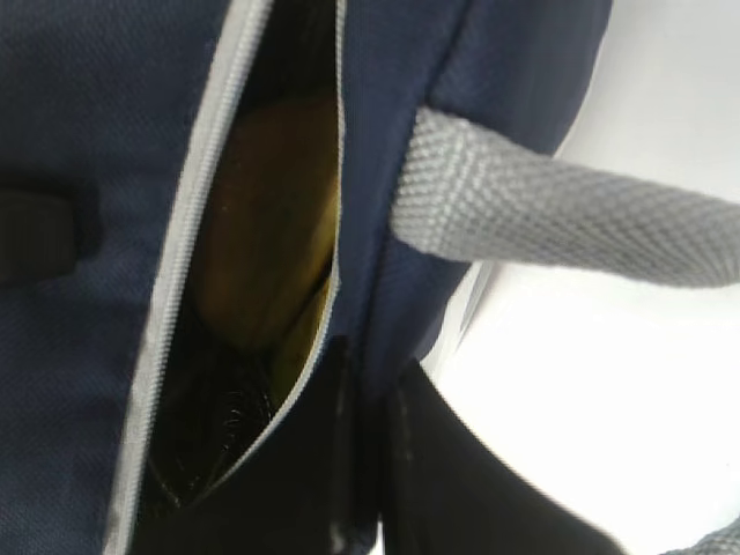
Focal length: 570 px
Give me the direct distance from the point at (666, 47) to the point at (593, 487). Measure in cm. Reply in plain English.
21.7 cm
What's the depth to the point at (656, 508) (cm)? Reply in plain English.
28.3 cm from the camera.
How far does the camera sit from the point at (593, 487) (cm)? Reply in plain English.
About 29.3 cm.
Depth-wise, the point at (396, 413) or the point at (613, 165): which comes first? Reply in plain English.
That would be the point at (396, 413).
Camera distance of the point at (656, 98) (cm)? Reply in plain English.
Roughly 26.6 cm.
